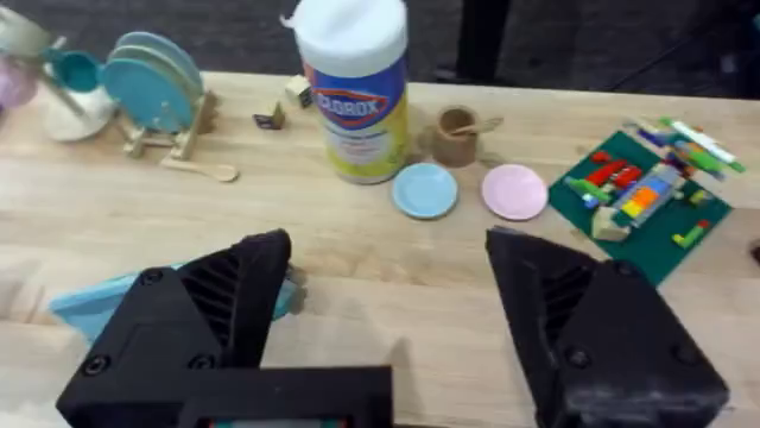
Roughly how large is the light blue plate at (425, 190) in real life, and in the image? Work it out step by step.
True size ≈ 8.1 cm
Opposite edges: (392, 190), (457, 190)
Size in the image = 457 − 392 = 65 px
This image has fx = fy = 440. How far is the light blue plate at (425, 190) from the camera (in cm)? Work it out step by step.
Distance = focal length × true size ÷ size in the image = 440 × 8.1 ÷ 65 = 54.8 cm
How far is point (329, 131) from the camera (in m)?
0.49
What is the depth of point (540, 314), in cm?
12.9
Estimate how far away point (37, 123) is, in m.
0.65
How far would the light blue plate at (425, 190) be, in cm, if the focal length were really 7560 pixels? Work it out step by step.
Distance = focal length × true size ÷ size in the image = 7560 × 8.1 ÷ 65 = 942.1 cm
